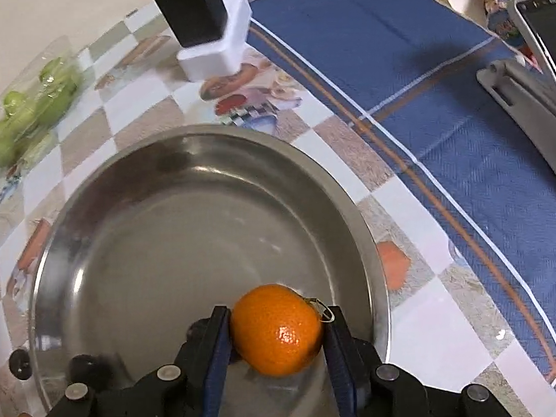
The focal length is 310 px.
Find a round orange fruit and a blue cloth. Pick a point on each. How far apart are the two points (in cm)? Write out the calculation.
Round orange fruit: at (276, 331), depth: about 10.3 cm
Blue cloth: at (377, 50), depth: about 21.3 cm
Difference across the image: about 20.6 cm
Depth difference = 21.3 - 10.3 = 11.0 cm
Straight-line distance = sqrt(difference across the image^2 + depth difference^2) = sqrt(20.6^2 + 11.0^2) = 23.4 cm
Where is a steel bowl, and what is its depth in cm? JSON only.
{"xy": [198, 215], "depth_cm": 19.5}
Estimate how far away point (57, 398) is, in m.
0.151
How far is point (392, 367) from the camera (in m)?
0.077
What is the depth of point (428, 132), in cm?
18.0
